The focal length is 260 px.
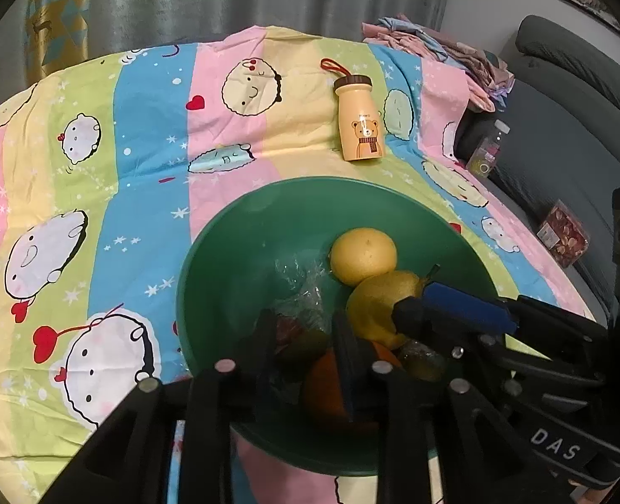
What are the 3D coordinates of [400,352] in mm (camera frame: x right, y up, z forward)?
(64, -70, 163)

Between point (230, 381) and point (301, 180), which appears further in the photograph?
point (301, 180)

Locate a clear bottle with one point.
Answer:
(489, 145)

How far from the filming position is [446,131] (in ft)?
1.666

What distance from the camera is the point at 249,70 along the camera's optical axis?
297mm

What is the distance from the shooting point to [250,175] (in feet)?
1.079

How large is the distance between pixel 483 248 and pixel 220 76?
1.463 ft

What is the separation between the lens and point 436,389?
0.069 m

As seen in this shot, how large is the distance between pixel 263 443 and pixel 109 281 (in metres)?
0.214

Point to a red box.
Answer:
(563, 235)

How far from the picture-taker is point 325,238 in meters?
0.227

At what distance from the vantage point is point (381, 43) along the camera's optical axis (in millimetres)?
451

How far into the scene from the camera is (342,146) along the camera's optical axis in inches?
14.97

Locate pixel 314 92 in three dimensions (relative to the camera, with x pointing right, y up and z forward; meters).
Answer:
(0.008, 0.257, 0.359)

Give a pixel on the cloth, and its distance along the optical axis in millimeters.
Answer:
(138, 145), 295 millimeters

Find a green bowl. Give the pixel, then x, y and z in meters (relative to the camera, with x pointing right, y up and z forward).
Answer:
[230, 246], at (-0.055, 0.004, 0.173)

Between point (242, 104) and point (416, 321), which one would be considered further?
point (242, 104)

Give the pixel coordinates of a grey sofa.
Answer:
(567, 116)

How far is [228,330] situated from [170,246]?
0.403ft

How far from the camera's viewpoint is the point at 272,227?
0.665 feet

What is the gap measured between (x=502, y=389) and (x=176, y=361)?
0.198 m

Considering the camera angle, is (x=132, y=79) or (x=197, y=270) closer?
(x=197, y=270)

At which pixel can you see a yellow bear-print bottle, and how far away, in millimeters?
(360,120), 345 millimeters
